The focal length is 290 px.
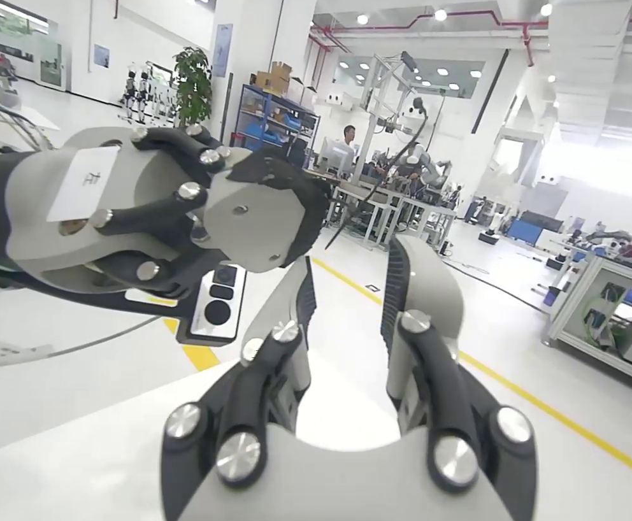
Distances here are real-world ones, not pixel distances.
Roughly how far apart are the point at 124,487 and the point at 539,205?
7.28 m

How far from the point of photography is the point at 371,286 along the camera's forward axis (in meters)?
2.71

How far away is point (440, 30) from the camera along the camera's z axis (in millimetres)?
5197

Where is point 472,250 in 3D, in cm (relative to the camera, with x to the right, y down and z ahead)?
(309.0, -19.5, 520.8)

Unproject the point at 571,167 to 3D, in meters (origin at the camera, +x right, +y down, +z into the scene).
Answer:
(5.238, -1.915, 5.176)

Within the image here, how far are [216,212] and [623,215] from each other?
7.07m

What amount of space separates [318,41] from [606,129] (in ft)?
20.22

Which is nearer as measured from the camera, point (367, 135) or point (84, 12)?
point (367, 135)

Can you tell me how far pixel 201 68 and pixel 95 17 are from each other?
2.35m

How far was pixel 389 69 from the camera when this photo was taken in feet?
12.14

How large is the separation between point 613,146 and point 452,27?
3795 millimetres

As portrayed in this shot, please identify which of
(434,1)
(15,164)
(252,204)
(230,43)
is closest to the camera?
(252,204)

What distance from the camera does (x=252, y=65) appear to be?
411.1 cm

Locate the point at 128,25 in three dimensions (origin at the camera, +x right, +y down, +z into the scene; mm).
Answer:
(-3259, -4176, 5427)

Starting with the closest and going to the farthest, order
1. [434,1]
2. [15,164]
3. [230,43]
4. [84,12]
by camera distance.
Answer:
[15,164] → [230,43] → [434,1] → [84,12]

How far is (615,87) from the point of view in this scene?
424.4 cm

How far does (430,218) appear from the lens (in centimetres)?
416.8

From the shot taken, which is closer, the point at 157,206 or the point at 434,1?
the point at 157,206

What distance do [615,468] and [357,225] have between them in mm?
3669

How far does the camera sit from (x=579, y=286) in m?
2.31

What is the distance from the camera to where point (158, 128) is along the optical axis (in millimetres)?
130

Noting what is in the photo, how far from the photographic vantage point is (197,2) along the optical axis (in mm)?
5787

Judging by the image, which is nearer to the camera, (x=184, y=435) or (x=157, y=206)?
(x=184, y=435)
